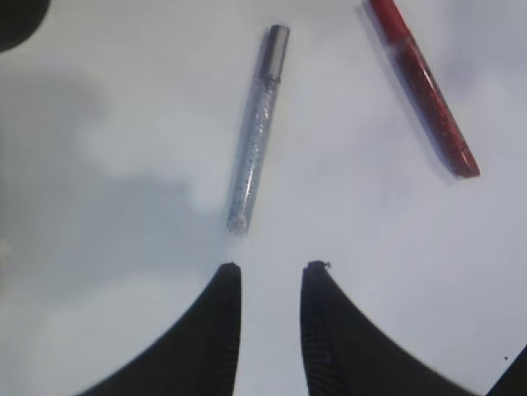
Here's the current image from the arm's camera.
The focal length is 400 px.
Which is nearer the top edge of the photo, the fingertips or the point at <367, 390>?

The fingertips are nearer the top of the photo than the point at <367, 390>.

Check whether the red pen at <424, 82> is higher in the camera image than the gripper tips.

Yes.

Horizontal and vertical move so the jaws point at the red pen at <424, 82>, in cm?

Adjust 9.4 centimeters right and 4.2 centimeters up.

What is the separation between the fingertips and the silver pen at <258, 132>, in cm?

Approximately 14.5 centimeters.

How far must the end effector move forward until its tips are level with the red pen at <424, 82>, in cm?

Approximately 15.1 centimeters.

